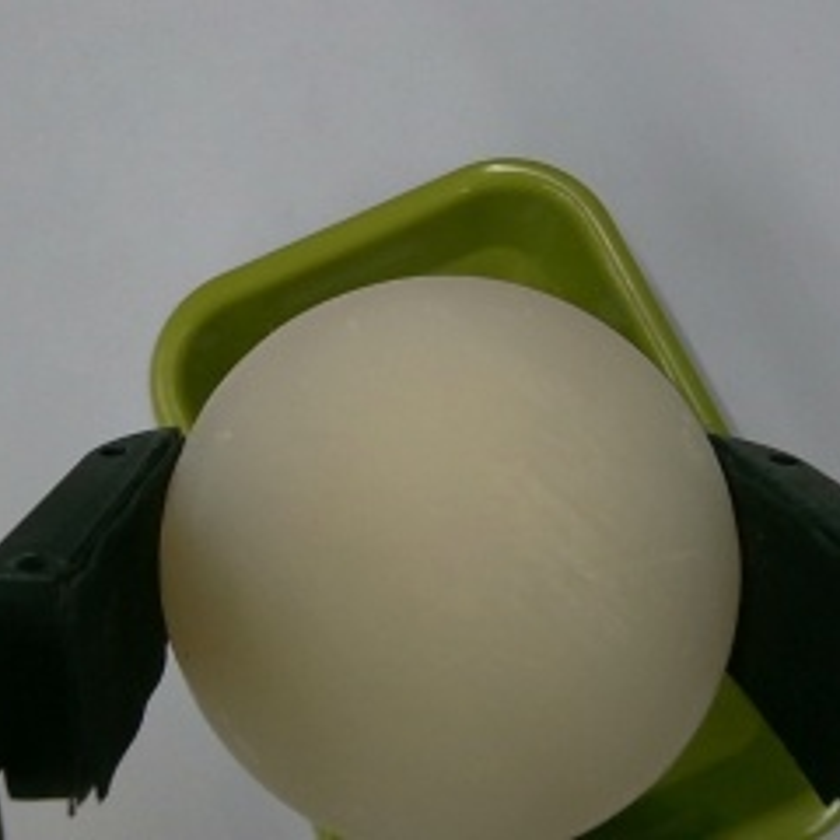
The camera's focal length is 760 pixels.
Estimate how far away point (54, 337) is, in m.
0.185
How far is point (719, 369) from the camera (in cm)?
16.9
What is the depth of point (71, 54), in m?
0.200
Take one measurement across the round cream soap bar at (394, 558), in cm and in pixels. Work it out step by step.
Physical size ~ 6.1 cm
Edges: (162, 558), (736, 558)
Size in pixels = 736 - 162 = 574 px
